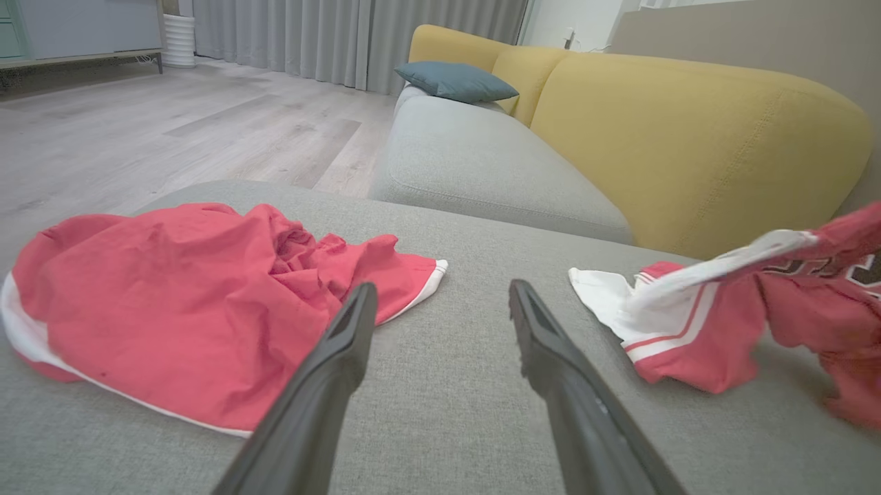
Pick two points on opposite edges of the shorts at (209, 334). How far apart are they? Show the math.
Actual span ~ 13.1 cm
Edge pixels: (188, 422), (240, 213)
Span in the image = sqrt((240 - 188)**2 + (422 - 213)**2) = 215 px
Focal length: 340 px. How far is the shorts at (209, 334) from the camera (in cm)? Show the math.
Distance from the camera = focal length * actual span / span in the image = 340 * 13.1 / 215 = 20.7 cm
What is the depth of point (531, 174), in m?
0.731
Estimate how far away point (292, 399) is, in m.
0.065
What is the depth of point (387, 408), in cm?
20.1
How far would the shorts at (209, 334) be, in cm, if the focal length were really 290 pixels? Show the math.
Distance from the camera = focal length * actual span / span in the image = 290 * 13.1 / 215 = 17.7 cm
